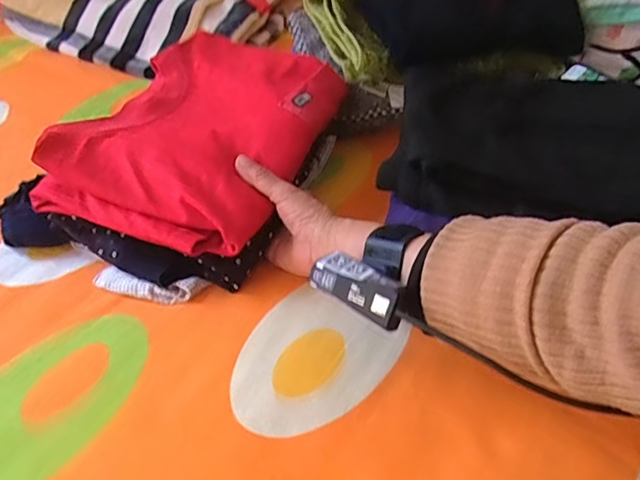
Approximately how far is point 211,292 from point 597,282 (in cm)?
31.1

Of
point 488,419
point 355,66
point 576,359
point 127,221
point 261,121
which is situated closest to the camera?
point 576,359

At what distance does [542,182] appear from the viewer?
44.4 cm

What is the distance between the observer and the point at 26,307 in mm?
477

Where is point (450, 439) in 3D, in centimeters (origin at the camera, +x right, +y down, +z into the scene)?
(9.3, 14.3, 38.1)

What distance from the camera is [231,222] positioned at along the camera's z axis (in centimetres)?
45.3

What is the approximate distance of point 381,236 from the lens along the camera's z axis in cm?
40.6

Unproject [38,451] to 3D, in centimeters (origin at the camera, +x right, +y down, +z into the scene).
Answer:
(-20.0, 15.1, 37.7)

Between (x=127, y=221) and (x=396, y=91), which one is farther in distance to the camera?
(x=396, y=91)

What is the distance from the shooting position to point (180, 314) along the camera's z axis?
45.2cm

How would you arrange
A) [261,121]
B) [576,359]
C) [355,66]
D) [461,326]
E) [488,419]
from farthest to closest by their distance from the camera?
1. [355,66]
2. [261,121]
3. [488,419]
4. [461,326]
5. [576,359]

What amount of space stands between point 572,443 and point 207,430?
0.261 meters

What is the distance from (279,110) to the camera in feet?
1.752

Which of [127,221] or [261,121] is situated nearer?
[127,221]

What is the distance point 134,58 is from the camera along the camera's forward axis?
30.85 inches

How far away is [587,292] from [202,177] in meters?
0.321

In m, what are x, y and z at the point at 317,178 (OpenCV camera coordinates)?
(-0.003, -0.071, 0.612)

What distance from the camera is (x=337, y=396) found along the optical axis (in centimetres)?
40.2

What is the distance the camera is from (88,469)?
0.363 m

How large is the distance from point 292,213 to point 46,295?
0.781ft

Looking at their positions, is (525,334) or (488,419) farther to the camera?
(488,419)

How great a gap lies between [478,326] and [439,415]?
0.100 metres

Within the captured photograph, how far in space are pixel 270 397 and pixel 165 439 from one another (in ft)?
0.260
